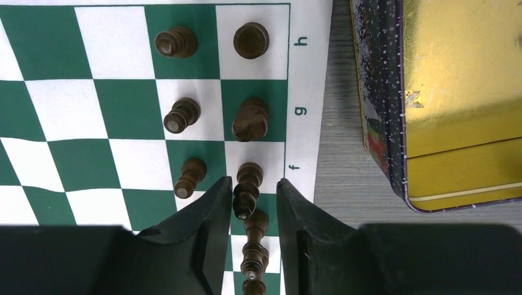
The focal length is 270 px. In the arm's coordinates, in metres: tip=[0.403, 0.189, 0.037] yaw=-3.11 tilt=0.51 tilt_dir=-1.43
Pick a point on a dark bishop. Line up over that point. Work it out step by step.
Dark bishop: pixel (247, 187)
Going straight down, the gripper lands at: (252, 182)
Error right in the picture ≈ -0.002 m
Error up in the picture ≈ 0.000 m
Picture right, in the arm's axes = (cos(yaw), sin(yaw)) = (cos(-3.11), sin(-3.11)) = (-1.000, -0.032)
Picture up, in the arm's axes = (-sin(yaw), cos(yaw)) = (0.032, -1.000)
Move = error right * picture right + error up * picture up = -0.002 * (-1.000, -0.032) + 0.000 * (0.032, -1.000) = (0.002, 0.000) m
Target = tip + move = (0.403, 0.189) + (0.002, 0.000) = (0.405, 0.189) m
Distance to move = sqrt(0.002^2 + 0.000^2) = 0.002 m
Lined up already (within 0.02 m)? 0.002 < 0.02, so yes
